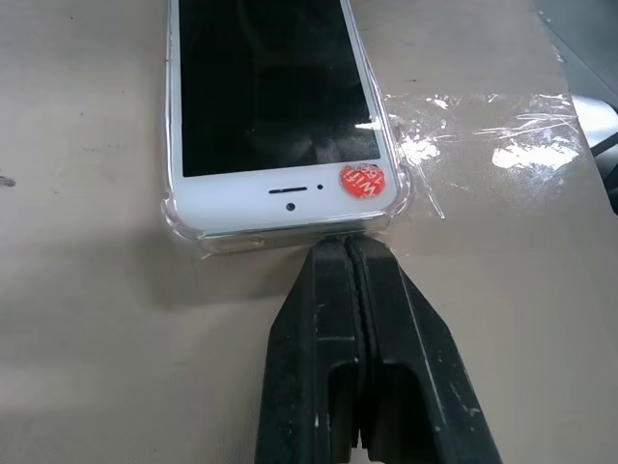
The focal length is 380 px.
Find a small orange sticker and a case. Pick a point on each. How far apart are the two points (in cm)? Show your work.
Small orange sticker: at (363, 180), depth: about 9.5 cm
Case: at (178, 221), depth: about 8.9 cm
Difference in the image plane: about 4.5 cm
Depth difference = 9.5 - 8.9 = 0.6 cm
Total distance = sqrt(difference in the image plane^2 + depth difference^2) = sqrt(4.5^2 + 0.6^2) = 4.5 cm
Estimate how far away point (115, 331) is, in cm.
8.8
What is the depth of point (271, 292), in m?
0.094
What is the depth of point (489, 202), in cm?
10.5
